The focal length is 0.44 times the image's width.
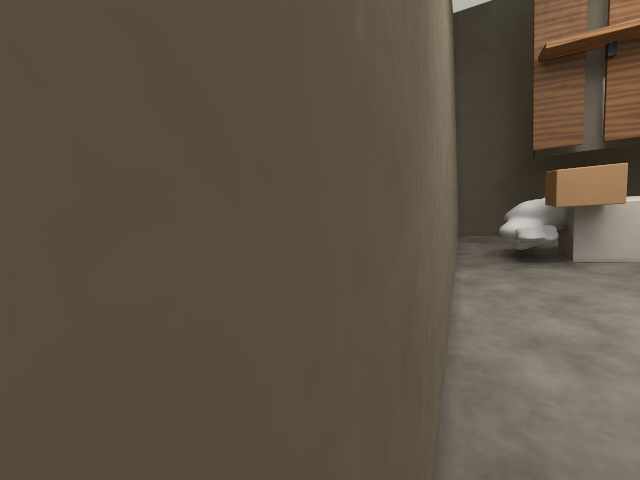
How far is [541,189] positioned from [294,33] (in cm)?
418.1

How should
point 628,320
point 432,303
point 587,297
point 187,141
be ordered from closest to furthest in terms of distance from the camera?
point 187,141
point 432,303
point 628,320
point 587,297

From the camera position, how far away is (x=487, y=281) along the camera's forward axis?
77.55 inches

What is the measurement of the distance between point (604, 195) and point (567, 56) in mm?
1320

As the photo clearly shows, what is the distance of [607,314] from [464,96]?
308.6 centimetres

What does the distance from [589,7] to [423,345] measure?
336.3cm

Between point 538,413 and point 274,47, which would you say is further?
point 538,413

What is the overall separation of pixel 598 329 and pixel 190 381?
1704mm

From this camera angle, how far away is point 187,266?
0.085m

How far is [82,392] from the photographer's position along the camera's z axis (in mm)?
61

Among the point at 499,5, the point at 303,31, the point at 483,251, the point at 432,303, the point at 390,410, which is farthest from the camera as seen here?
the point at 499,5

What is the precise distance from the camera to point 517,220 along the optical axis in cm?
243.1

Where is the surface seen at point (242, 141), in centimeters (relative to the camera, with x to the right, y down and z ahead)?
(-2.9, -3.6, 10.8)

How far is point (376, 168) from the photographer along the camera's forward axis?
27.3 cm

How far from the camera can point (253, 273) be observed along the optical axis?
11.2 centimetres

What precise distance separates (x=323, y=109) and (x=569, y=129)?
3.177 m

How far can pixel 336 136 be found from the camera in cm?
18.8

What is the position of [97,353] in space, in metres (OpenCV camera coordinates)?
(-0.049, 0.025, 0.064)

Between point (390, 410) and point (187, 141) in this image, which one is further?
point (390, 410)

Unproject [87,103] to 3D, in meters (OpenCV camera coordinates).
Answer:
(-0.050, -0.030, 0.063)

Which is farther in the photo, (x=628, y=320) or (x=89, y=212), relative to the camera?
(x=628, y=320)

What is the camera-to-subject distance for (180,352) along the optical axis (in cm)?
8.3

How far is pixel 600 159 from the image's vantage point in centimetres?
312.8
